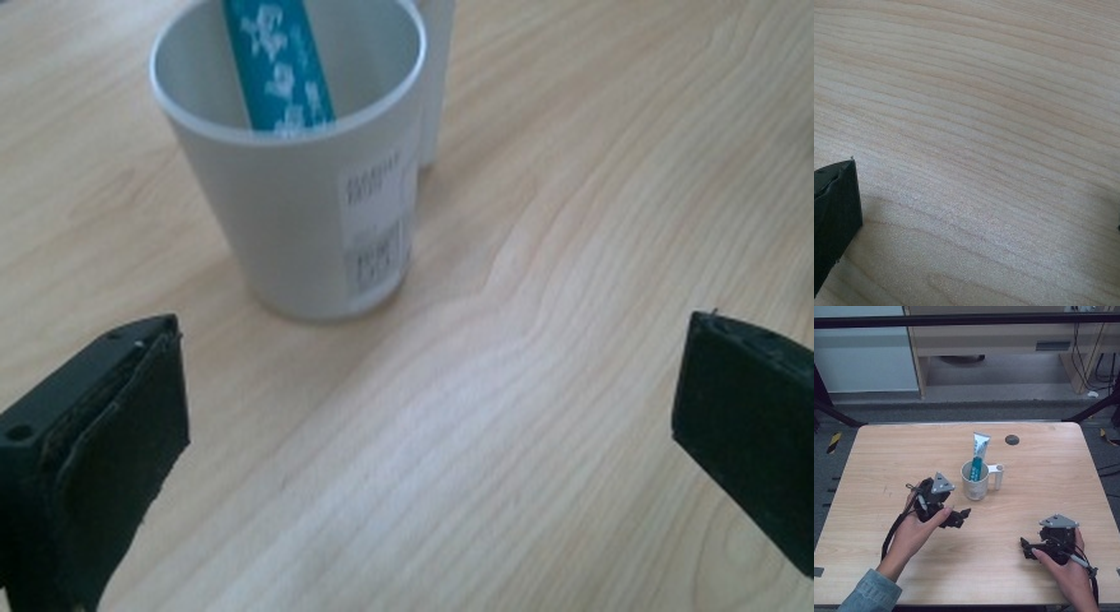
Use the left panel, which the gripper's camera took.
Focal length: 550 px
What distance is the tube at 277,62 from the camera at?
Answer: Approx. 15.1 centimetres
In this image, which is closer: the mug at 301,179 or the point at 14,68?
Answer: The mug at 301,179
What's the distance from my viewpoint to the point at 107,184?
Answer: Approx. 25.1 centimetres
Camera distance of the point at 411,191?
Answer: Approx. 17.6 centimetres
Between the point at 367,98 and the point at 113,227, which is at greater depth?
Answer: The point at 113,227
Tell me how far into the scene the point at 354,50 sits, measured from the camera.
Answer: Approx. 17.9 centimetres
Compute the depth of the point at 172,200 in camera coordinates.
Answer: Approx. 24.7 centimetres
